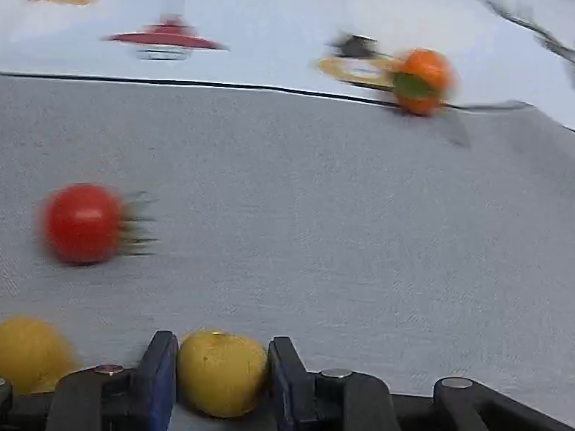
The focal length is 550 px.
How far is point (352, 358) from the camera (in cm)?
16.7
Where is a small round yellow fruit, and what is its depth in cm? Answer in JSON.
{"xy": [222, 373], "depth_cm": 12.7}
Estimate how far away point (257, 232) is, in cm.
21.4
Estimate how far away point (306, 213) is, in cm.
22.5
